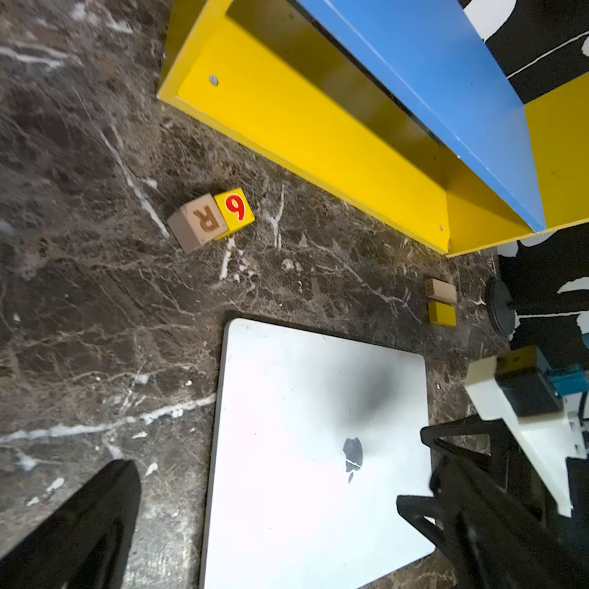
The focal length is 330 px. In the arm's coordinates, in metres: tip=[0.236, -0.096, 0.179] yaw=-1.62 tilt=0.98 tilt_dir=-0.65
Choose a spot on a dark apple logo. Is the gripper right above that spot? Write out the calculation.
Dark apple logo: pixel (352, 449)
Going straight down, the gripper lands at: (124, 426)
Gap right in the picture ≈ 0.221 m
Gap up in the picture ≈ -0.034 m
Picture right, in the arm's axes = (cos(yaw), sin(yaw)) = (cos(-1.62), sin(-1.62)) = (-0.049, -0.999)
Picture up, in the arm's axes = (-sin(yaw), cos(yaw)) = (0.999, -0.049)
Move = gap right × picture right + gap up × picture up = 0.221 × (-0.049, -0.999) + (-0.034) × (0.999, -0.049) = (-0.045, -0.219) m
New position = tip + move = (0.236, -0.096) + (-0.045, -0.219) = (0.191, -0.315) m
Length of the move = √((-0.045)² + (-0.219)²) = 0.224 m
Lined up (within 0.02 m)? 0.224 ≥ 0.02, so no
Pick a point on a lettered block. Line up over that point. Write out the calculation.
Lettered block: pixel (198, 224)
Going straight down, the gripper lands at: (124, 426)
Gap right in the picture ≈ 0.027 m
Gap up in the picture ≈ 0.132 m
Picture right, in the arm's axes = (cos(yaw), sin(yaw)) = (cos(-1.62), sin(-1.62)) = (-0.049, -0.999)
Picture up, in the arm's axes = (-sin(yaw), cos(yaw)) = (0.999, -0.049)
Move = gap right × picture right + gap up × picture up = 0.027 × (-0.049, -0.999) + 0.132 × (0.999, -0.049) = (0.131, -0.033) m
New position = tip + move = (0.236, -0.096) + (0.131, -0.033) = (0.367, -0.129) m
Length of the move = √(0.131² + (-0.033)²) = 0.135 m
Lined up before the move (within 0.02 m)? 0.135 ≥ 0.02, so no
